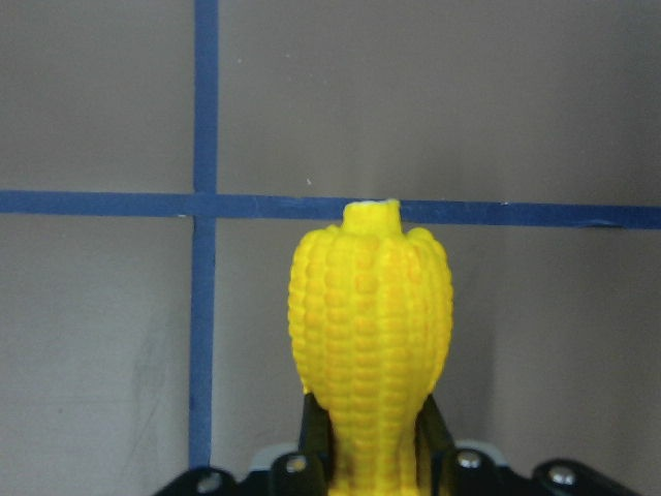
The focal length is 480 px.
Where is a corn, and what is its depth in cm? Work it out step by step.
Pixel: (370, 286)
Edges: (292, 348), (447, 348)
Size in the image = 447 - 292 = 155 px
Physical size ≈ 4.4 cm
Distance from the camera = focal length * physical size / size in the image = 480 * 4.4 / 155 = 13.6 cm
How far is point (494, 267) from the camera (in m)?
0.205
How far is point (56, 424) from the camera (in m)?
0.210
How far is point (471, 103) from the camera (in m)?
0.202
